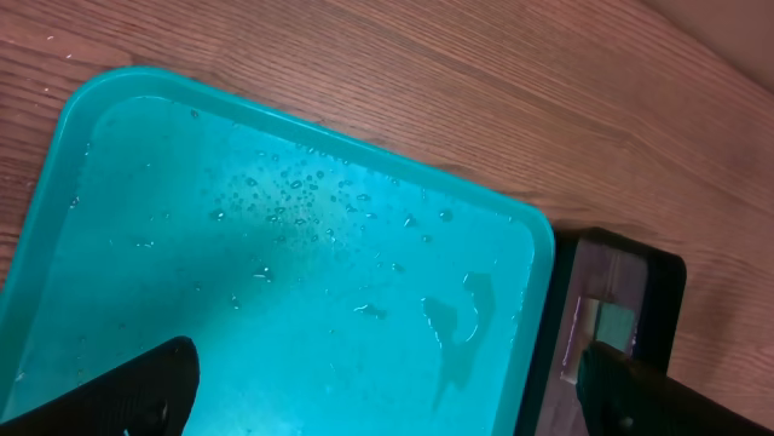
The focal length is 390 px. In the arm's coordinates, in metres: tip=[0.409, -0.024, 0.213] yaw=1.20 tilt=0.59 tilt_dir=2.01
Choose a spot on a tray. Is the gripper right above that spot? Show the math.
Tray: pixel (232, 229)
Spot straight below the gripper: (264, 253)
Error right in the picture ≈ -0.021 m
Error up in the picture ≈ 0.019 m
Picture right, in the arm's axes = (cos(yaw), sin(yaw)) = (cos(1.20), sin(1.20)) = (0.362, 0.932)
Picture up, in the arm's axes = (-sin(yaw), cos(yaw)) = (-0.932, 0.362)
Move = error right · picture right + error up · picture up = -0.021 · (0.362, 0.932) + 0.019 · (-0.932, 0.362) = (-0.025, -0.013) m
Target = tip + move = (0.409, -0.024) + (-0.025, -0.013) = (0.384, -0.037) m
Distance to move = √((-0.025)² + (-0.013)²) = 0.028 m
Lined up (within 0.02 m)? 0.028 ≥ 0.02, so no
